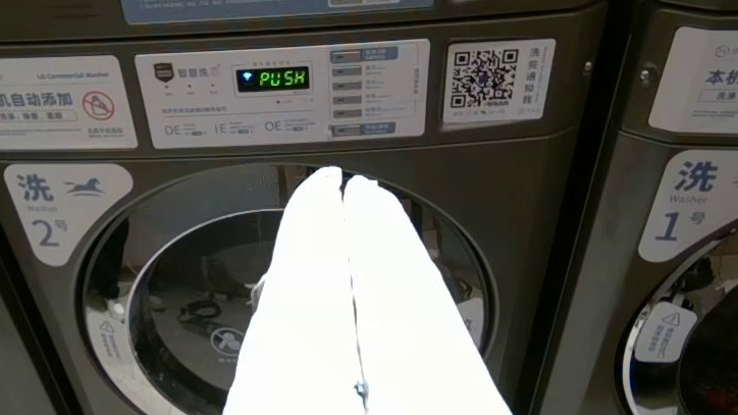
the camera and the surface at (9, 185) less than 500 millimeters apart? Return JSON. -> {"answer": false}
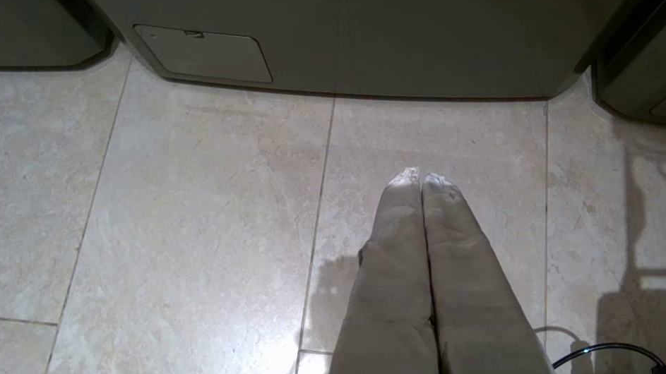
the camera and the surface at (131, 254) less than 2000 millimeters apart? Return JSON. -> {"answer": true}
